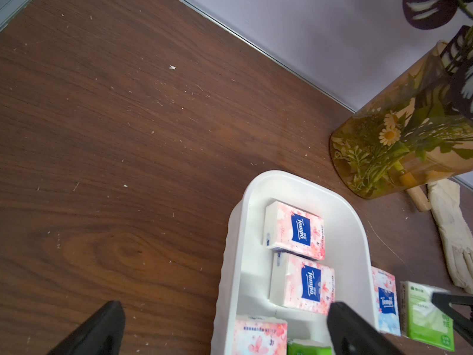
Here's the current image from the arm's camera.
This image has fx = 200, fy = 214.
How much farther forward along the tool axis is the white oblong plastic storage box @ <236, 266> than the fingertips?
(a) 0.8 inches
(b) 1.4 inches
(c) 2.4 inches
(c) 2.4 inches
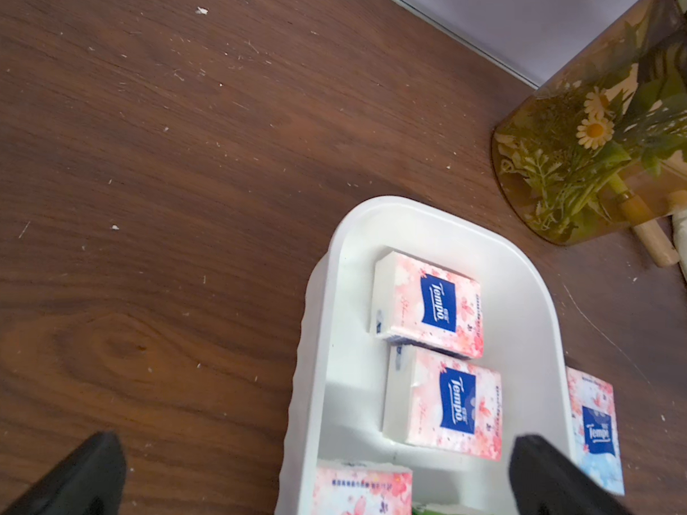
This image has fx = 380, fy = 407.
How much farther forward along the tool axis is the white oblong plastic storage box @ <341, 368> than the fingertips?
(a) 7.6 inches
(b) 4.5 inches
(b) 4.5 inches
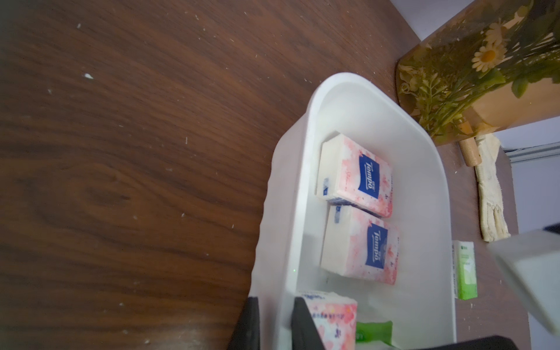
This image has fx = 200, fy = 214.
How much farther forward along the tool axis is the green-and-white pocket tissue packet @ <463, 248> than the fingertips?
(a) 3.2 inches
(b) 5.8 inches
(b) 5.8 inches
